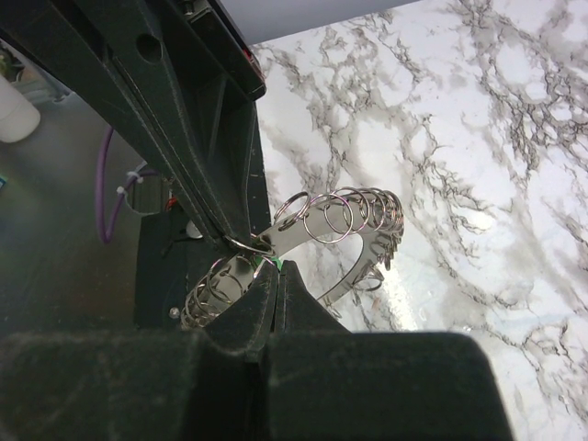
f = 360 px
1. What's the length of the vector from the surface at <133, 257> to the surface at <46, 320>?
I get 12 centimeters.
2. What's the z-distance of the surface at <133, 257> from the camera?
42 centimeters or so.
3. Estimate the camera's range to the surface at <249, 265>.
Roughly 16 centimeters.
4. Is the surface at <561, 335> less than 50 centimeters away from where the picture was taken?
Yep
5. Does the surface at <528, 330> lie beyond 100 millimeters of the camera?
Yep
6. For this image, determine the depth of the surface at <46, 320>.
I'd say 40 centimeters.
